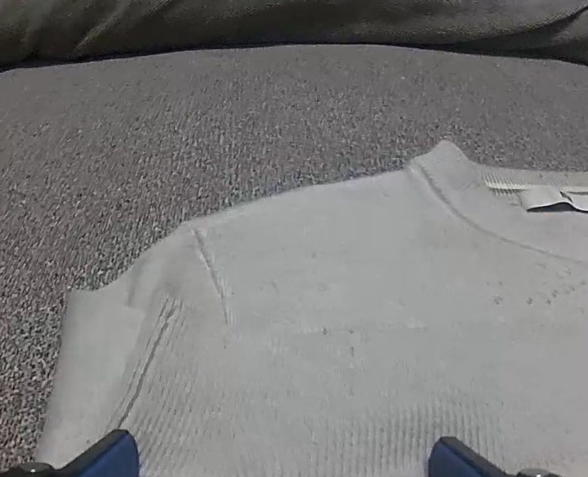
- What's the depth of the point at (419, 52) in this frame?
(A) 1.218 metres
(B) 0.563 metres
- (B) 0.563 metres
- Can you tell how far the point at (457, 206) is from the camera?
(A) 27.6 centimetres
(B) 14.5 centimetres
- (A) 27.6 centimetres
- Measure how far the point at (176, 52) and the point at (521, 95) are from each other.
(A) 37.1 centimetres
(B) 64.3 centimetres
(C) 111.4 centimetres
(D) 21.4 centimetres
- (A) 37.1 centimetres
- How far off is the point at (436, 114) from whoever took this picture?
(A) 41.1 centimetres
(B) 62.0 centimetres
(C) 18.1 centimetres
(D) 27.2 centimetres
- (A) 41.1 centimetres
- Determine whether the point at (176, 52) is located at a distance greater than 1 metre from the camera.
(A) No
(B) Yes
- (A) No
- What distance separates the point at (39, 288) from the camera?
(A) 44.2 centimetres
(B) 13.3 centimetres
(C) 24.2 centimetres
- (C) 24.2 centimetres
